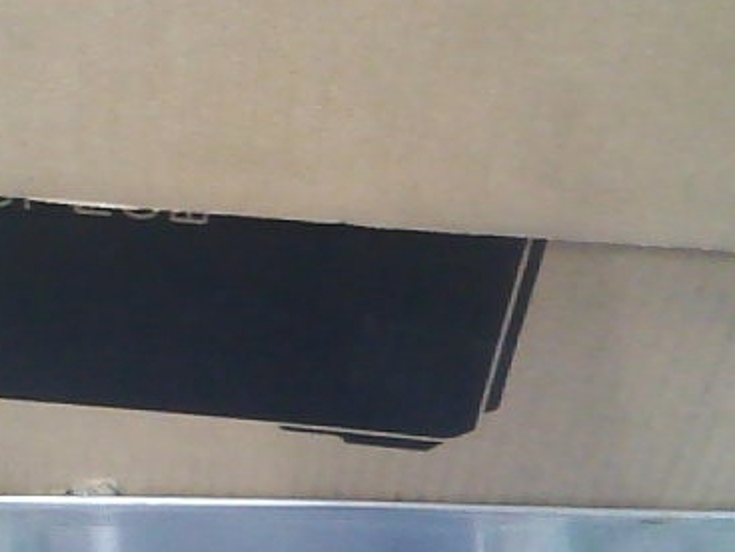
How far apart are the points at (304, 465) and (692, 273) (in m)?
0.119
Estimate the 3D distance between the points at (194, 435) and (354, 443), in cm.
4.6
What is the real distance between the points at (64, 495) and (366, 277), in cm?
11.7
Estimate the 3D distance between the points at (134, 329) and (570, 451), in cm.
12.9
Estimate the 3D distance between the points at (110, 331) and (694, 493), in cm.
17.6
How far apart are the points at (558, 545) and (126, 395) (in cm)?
13.8
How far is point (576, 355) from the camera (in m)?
0.264
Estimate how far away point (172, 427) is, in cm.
28.5
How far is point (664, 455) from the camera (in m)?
0.280
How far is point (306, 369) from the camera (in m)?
0.271
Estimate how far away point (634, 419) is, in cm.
27.4
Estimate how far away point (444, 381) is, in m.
0.271
